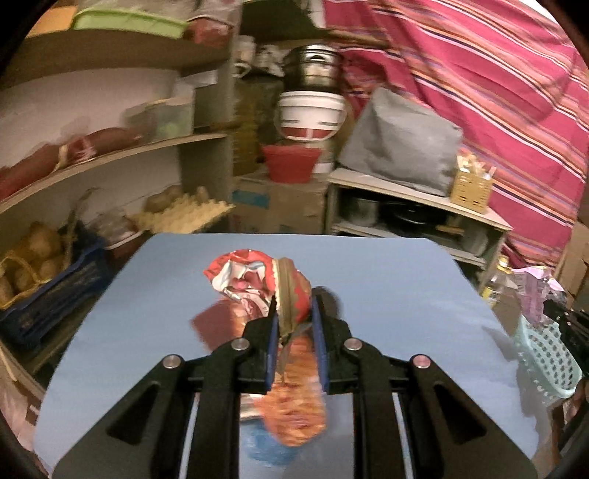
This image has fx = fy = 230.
What depth does the camera see the point at [439, 384] at? Somewhere near 1.9 inches.
Find the depth of the point at [150, 94]. I'd estimate 21.7 inches.
What's nearer the camera in this picture, the point at [348, 223] or the point at [181, 353]? Closer: the point at [181, 353]
Distance of the point at [169, 227] from the lens? It's roughly 24.7 inches from the lens.
